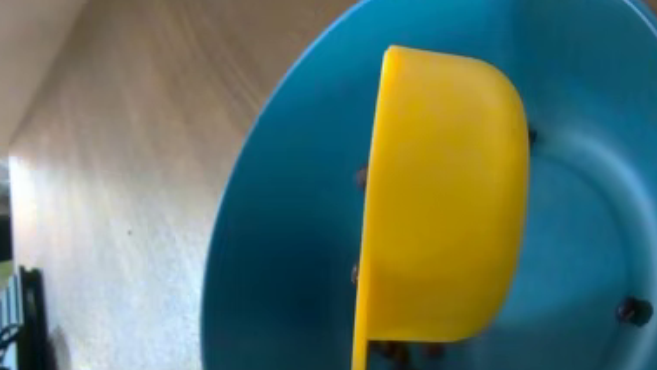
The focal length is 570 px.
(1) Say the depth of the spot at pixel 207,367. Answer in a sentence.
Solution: The spot at pixel 207,367 sits 191 mm from the camera.
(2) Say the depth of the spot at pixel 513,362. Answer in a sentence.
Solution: The spot at pixel 513,362 sits 181 mm from the camera.
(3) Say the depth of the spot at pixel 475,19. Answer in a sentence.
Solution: The spot at pixel 475,19 sits 180 mm from the camera.
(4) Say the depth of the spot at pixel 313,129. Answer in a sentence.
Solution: The spot at pixel 313,129 sits 224 mm from the camera.
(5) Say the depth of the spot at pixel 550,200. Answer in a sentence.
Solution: The spot at pixel 550,200 sits 188 mm from the camera.
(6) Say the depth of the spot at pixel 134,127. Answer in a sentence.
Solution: The spot at pixel 134,127 sits 578 mm from the camera.
